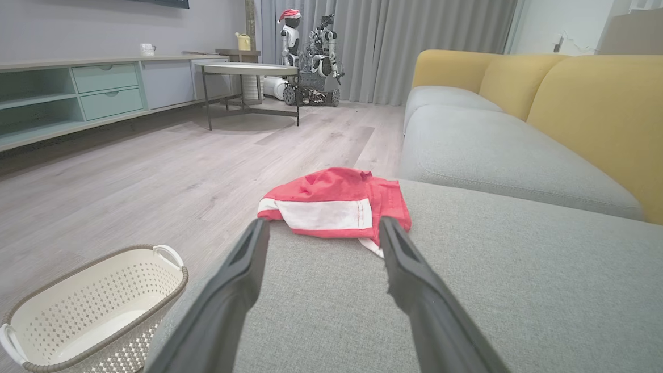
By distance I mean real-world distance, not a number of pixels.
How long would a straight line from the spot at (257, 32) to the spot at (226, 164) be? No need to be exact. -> About 286 cm.
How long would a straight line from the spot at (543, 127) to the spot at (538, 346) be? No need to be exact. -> About 143 cm.
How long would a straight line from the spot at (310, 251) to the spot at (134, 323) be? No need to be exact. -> About 38 cm.
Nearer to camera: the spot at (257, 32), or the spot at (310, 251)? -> The spot at (310, 251).
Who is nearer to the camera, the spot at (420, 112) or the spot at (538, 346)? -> The spot at (538, 346).
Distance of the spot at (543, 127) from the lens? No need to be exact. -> About 133 cm.
